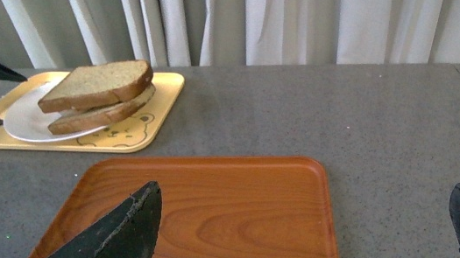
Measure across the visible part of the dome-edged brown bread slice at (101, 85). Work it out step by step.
Real size ≈ 15.1 cm
Opposite edges: (48, 93), (152, 78)
Size in pixels = √((152 - 48)² + (93 - 78)²) = 105 px
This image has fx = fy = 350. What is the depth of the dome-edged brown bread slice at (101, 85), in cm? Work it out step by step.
Distance = focal length × real size / size in pixels = 350 × 15.1 / 105 = 50.3 cm
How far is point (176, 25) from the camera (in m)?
0.663
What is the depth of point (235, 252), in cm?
35.1
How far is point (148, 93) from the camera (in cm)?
51.5
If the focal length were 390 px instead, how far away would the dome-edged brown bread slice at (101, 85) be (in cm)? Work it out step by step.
Distance = focal length × real size / size in pixels = 390 × 15.1 / 105 = 56.1 cm
